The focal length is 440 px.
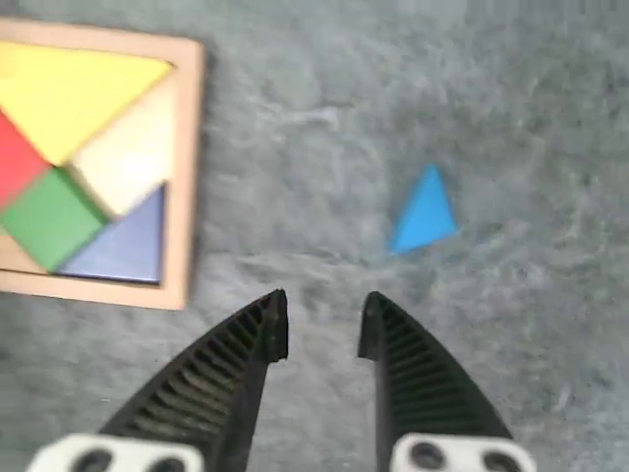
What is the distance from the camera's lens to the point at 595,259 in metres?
0.21

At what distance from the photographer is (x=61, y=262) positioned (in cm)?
20.7

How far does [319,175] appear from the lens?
20.4 cm

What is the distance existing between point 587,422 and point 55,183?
0.28m

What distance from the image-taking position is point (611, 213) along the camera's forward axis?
0.20 m

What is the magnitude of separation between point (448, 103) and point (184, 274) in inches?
5.65

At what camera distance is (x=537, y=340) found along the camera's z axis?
0.719 ft

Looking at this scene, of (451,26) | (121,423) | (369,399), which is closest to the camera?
(121,423)

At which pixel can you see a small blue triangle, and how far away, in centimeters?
(428,211), 20.2 centimeters

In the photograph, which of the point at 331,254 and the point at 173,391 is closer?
the point at 173,391

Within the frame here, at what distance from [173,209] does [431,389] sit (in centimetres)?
15.0

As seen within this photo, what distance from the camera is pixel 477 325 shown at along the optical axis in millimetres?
218

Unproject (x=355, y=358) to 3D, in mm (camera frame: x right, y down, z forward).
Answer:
(16, 61, 223)

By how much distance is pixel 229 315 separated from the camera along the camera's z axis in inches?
8.64

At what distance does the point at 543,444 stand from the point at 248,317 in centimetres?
19.8

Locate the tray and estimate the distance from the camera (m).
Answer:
[187,177], 0.200 m

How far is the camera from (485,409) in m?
0.09

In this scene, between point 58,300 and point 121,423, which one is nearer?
point 121,423

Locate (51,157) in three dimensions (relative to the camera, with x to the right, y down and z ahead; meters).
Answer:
(-0.121, -0.035, 0.198)
